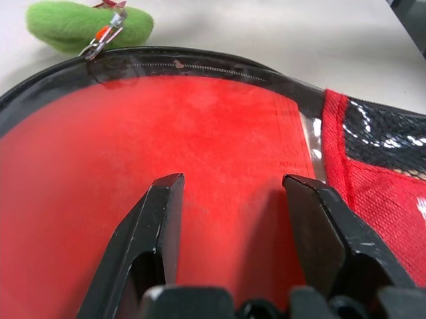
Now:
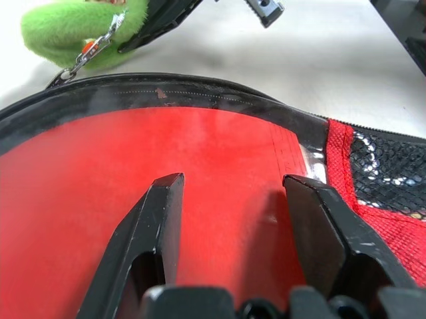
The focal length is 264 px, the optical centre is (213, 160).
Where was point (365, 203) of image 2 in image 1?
[353, 158]
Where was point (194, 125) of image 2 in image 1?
[206, 93]
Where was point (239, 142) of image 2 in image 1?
[245, 109]
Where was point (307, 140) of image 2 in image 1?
[306, 107]
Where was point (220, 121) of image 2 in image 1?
[229, 92]
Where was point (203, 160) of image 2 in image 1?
[212, 121]
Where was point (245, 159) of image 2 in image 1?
[250, 122]
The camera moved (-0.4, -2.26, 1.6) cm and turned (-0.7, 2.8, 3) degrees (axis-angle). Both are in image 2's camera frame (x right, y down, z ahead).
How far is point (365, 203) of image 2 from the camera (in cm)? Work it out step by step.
In image 1: (353, 158)
Lens distortion: small
Corrected for the turn = (353, 158) rotated by (0.7, -2.8, -3) degrees = (337, 148)
Shift in y = 148 - 203 = -55 px
Pixels from centre = 148 - 160 = -12 px
Depth = (focal length * move down - pixels from centre * move ahead) / shift = (264 * (-2.26) - (-12) * 1.6) / (-55) = (-596.64 - (-19.2)) / (-55) = -577.44 / (-55) = 10.5 cm
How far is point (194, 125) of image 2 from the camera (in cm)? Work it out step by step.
In image 1: (206, 93)
Lens distortion: small
Corrected for the turn = (206, 93) rotated by (0.7, -2.8, -3) degrees = (189, 90)
Shift in y = 90 - 125 = -35 px
Pixels from centre = 90 - 160 = -70 px
Depth = (focal length * move down - pixels from centre * move ahead) / shift = (264 * (-2.26) - (-70) * 1.6) / (-35) = (-596.64 - (-112)) / (-35) = -484.64 / (-35) = 13.8 cm
